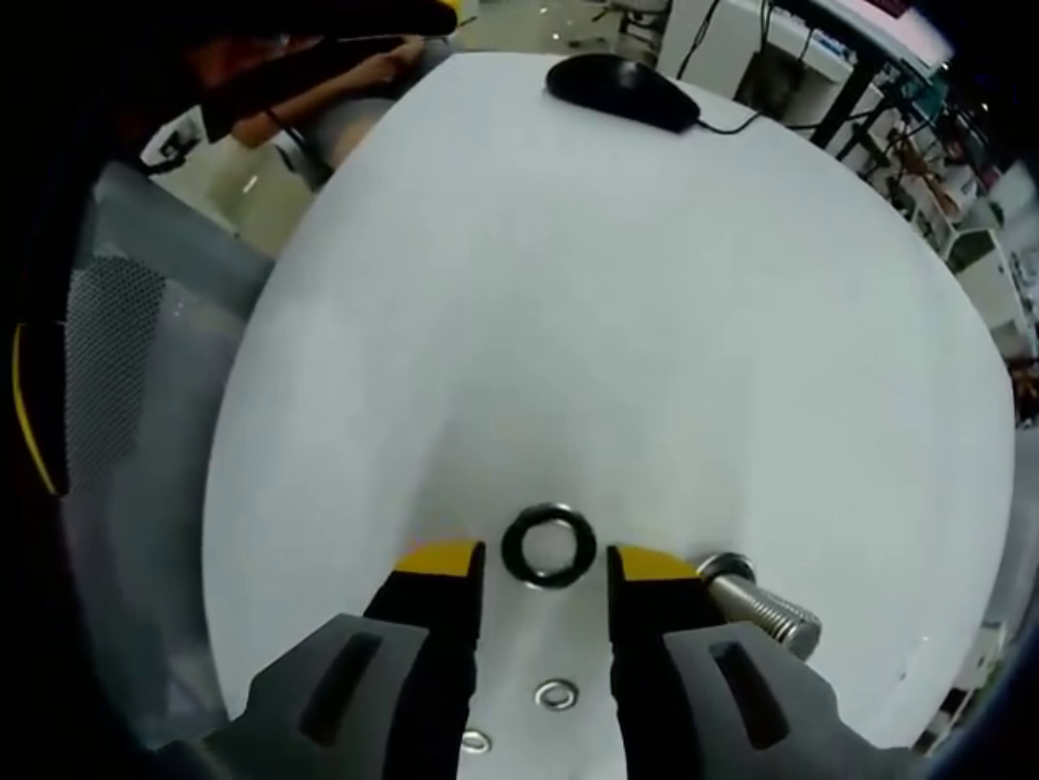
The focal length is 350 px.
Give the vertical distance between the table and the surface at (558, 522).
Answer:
0 millimeters
